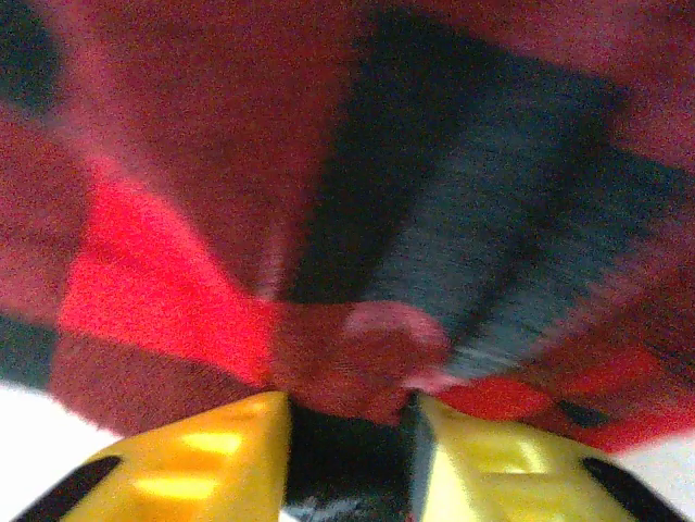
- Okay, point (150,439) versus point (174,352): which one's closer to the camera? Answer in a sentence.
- Depth-wise, of point (150,439) and point (174,352), the nearer is point (150,439).
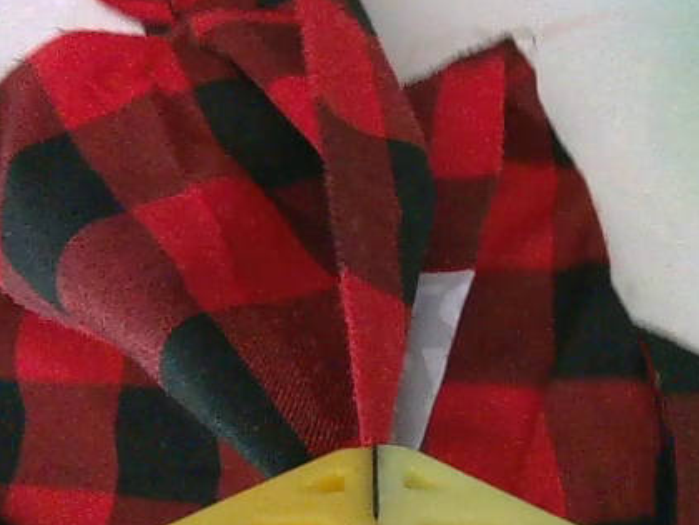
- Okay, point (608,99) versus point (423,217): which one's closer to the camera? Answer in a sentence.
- Depth-wise, of point (608,99) and point (423,217), the nearer is point (423,217).
